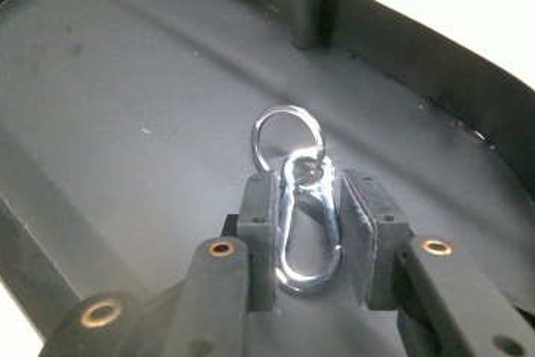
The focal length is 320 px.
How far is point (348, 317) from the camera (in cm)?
10.3
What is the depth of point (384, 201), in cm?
8.0
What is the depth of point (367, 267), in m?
0.076
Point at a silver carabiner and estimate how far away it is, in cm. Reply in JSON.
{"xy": [300, 283], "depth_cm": 9.2}
